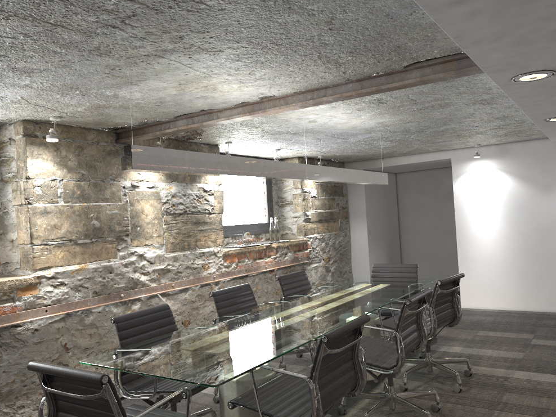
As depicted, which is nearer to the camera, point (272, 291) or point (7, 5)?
point (7, 5)

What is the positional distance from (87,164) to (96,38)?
6.42 ft

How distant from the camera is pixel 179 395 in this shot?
9.98ft

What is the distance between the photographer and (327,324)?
9.82 feet

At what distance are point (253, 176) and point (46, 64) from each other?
1.27 m

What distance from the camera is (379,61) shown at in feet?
8.50

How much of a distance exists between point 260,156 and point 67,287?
10.6 ft

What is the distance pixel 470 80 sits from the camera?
122 inches

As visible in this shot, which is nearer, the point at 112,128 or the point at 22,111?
the point at 22,111

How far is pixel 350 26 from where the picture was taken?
2.08 meters

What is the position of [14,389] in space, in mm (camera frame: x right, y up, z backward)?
(-1725, -1186, -3278)

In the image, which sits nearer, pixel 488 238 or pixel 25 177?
pixel 25 177

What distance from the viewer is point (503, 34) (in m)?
1.89

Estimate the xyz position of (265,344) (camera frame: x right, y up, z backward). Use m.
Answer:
(-0.07, -0.71, -2.63)

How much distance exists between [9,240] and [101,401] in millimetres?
2113

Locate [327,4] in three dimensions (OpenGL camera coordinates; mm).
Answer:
(185, 759, -1852)

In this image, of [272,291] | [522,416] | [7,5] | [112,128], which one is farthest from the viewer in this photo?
[272,291]

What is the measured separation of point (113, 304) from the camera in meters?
3.97

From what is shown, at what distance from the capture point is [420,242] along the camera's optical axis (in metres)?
8.40

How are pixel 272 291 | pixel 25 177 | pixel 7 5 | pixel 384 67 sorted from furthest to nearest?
pixel 272 291 → pixel 25 177 → pixel 384 67 → pixel 7 5

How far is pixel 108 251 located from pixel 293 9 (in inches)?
107

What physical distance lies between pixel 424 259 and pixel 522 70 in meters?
6.29

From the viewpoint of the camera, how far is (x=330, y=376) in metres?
2.41
